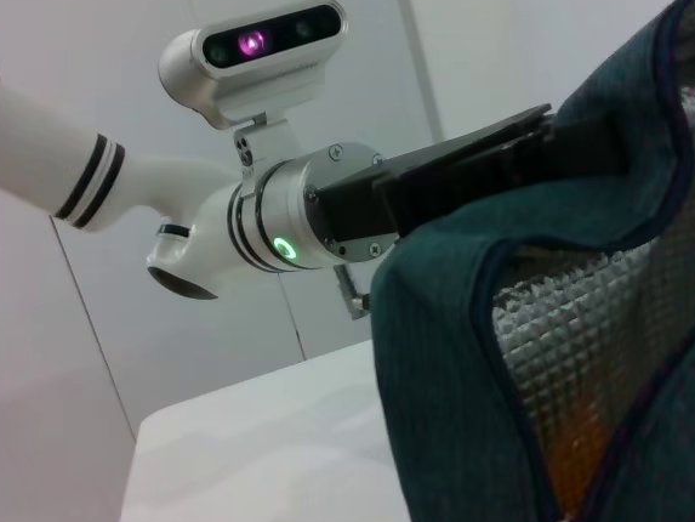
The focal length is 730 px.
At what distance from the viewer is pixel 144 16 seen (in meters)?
1.269

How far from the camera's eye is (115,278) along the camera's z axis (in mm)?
1351

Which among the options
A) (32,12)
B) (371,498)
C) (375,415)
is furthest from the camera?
(32,12)

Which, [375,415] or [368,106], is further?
[368,106]

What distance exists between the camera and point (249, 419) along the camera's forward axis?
24.50 inches

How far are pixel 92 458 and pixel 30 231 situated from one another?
44.6cm

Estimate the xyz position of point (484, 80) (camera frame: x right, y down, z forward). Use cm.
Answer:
(20.7, -27.2, 111.1)

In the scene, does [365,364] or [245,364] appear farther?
[245,364]

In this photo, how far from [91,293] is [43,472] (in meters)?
0.358

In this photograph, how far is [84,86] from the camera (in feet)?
4.188

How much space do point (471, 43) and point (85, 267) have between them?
0.774 meters

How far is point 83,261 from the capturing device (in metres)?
1.334

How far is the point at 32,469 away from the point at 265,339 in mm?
489

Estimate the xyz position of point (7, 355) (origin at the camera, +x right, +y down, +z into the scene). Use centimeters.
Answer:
(-60.9, 16.9, 134.1)

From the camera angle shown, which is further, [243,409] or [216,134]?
[216,134]

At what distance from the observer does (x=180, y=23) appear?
128.1 centimetres

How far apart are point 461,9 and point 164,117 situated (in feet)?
1.791

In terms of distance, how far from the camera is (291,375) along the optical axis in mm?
697

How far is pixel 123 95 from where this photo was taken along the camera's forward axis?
4.230ft

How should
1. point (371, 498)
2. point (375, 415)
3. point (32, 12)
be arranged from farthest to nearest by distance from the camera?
point (32, 12) → point (375, 415) → point (371, 498)

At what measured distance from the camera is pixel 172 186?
44.1cm

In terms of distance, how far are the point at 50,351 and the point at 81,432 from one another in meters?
0.170

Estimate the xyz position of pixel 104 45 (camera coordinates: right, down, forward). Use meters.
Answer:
(-0.411, -0.366, 1.268)
